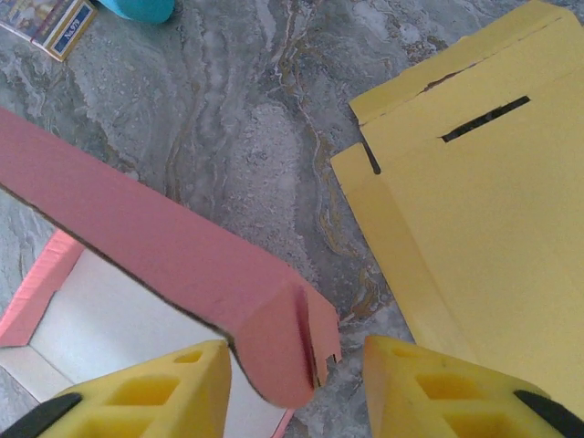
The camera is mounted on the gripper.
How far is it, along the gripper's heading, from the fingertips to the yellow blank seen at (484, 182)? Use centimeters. About 11.8 cm
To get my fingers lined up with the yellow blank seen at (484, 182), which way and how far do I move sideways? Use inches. Right 4.2 in
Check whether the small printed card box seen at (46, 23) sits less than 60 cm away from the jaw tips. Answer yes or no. Yes
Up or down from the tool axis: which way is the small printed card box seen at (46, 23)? Up
